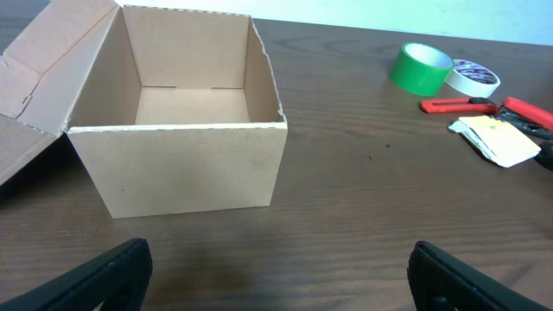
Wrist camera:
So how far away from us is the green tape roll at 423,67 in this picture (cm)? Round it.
Roughly 42cm.
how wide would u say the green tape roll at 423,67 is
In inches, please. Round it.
Roughly 3in.
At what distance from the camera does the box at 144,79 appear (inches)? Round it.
Roughly 13in.
